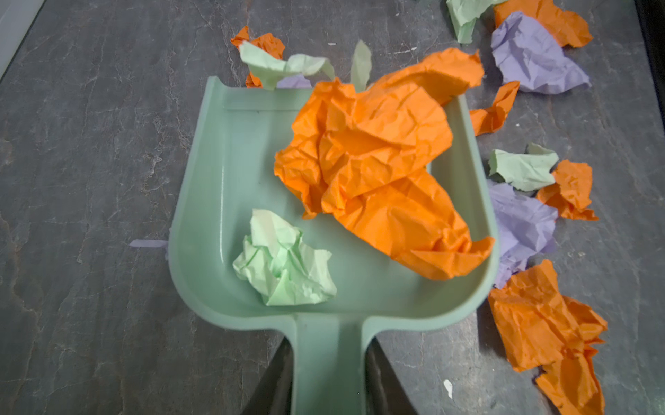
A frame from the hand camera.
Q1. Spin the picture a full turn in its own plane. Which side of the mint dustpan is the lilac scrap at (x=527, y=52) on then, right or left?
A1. Right

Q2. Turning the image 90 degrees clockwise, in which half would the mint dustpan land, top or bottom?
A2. Top

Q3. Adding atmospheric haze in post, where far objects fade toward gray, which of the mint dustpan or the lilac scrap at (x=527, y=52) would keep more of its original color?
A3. The mint dustpan

